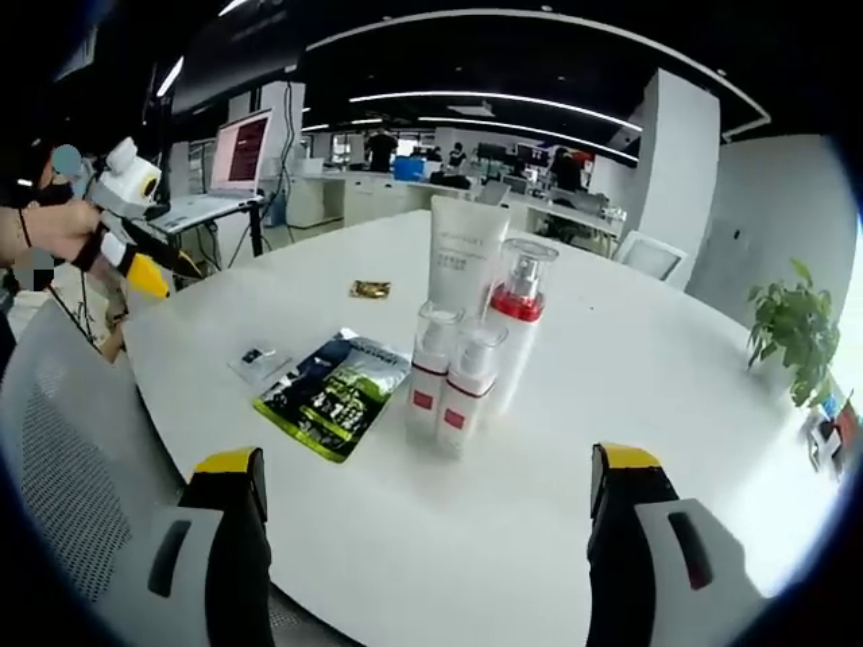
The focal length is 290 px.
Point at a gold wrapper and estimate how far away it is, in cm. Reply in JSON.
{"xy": [370, 289], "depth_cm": 47.8}
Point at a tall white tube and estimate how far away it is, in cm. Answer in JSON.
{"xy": [467, 255], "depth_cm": 20.5}
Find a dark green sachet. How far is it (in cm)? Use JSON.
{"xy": [333, 391], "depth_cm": 26.9}
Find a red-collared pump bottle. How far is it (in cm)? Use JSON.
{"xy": [517, 309], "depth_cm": 19.3}
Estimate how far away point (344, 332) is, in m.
0.363
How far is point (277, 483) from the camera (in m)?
0.179
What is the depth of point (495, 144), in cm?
446.7
